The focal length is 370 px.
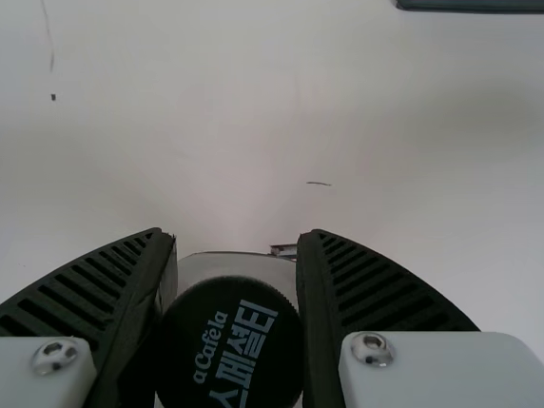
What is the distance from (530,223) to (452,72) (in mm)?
183

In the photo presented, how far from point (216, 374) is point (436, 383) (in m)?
0.053

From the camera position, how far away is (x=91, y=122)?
1.099ft

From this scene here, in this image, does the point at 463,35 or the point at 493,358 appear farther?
the point at 463,35

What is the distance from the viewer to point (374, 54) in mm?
408

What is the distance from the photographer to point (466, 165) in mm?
396

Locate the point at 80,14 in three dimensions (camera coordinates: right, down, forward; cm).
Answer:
(-18.9, -18.6, 35.7)

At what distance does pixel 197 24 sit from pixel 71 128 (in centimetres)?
16.4

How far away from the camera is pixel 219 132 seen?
0.355 metres

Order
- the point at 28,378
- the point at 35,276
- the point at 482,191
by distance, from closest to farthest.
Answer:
the point at 28,378, the point at 35,276, the point at 482,191

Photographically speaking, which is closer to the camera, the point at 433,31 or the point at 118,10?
the point at 118,10

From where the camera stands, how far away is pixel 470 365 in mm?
65

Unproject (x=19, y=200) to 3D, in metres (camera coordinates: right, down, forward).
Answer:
(-0.216, -0.003, 0.309)

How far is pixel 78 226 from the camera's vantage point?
31.3cm

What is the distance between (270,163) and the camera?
357 millimetres

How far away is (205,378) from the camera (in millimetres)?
92

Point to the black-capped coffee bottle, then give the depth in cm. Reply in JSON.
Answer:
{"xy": [229, 357], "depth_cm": 9.2}

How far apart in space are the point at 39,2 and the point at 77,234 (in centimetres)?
23.4
